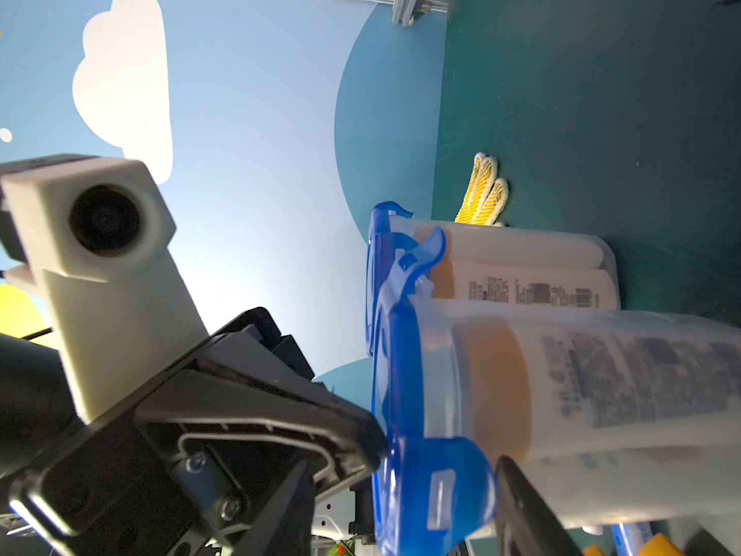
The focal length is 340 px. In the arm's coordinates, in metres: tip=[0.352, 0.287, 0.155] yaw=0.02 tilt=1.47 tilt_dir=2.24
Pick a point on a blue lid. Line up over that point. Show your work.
Blue lid: pixel (434, 484)
Where the gripper would land: (465, 484)
Offset right in the picture: about 0.001 m
Offset up in the picture: about 0.000 m
Picture right, in the arm's axes = (cos(yaw), sin(yaw)) = (cos(0.02), sin(0.02)) = (1.000, 0.020)
Picture up, in the arm's axes = (-sin(yaw), cos(yaw)) = (-0.020, 1.000)
Move = offset right * picture right + offset up * picture up = 0.001 * (1.000, 0.020) + 0.000 * (-0.020, 1.000) = (0.001, 0.000) m
Goal = tip + move = (0.352, 0.287) + (0.001, 0.000) = (0.353, 0.287) m
Length of the move = sqrt(0.001^2 + 0.000^2) = 0.001 m
Lined up before the move (within 0.02 m)? 0.001 < 0.02, so yes
